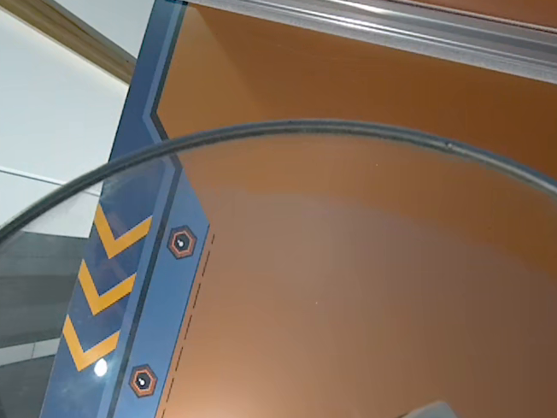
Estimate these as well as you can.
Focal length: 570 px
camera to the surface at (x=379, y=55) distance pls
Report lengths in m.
0.769
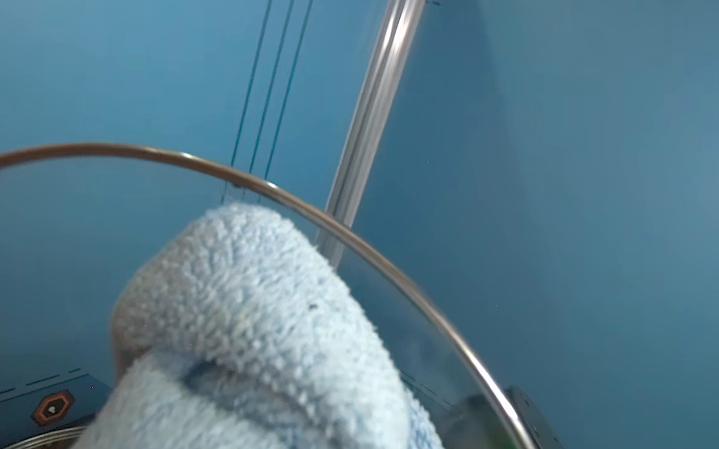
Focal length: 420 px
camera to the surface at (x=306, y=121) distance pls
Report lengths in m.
0.680
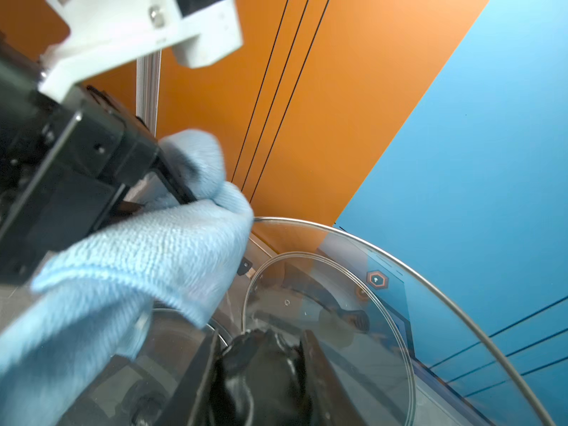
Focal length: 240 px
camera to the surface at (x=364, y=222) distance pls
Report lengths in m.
0.500
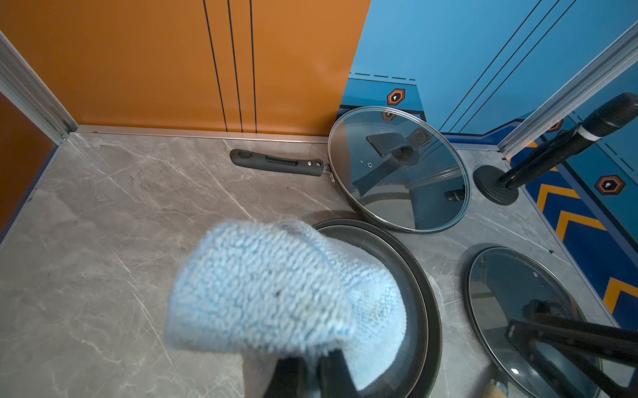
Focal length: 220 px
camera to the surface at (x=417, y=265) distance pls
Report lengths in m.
0.405
